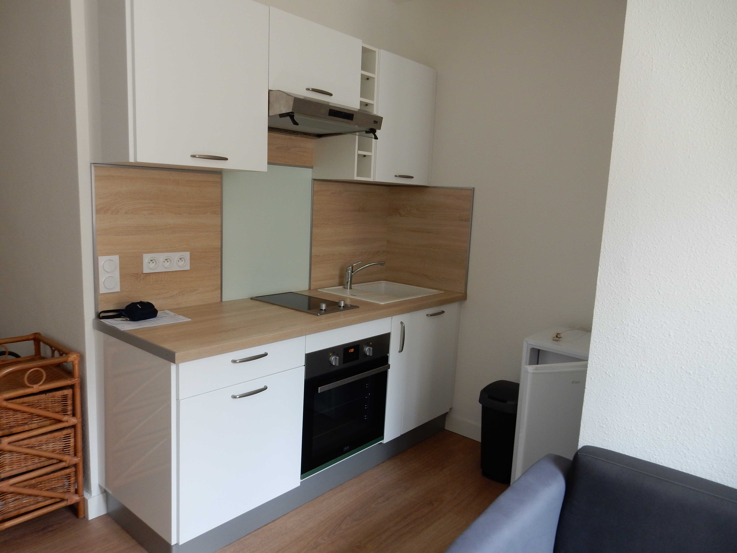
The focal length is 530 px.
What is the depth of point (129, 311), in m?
2.25
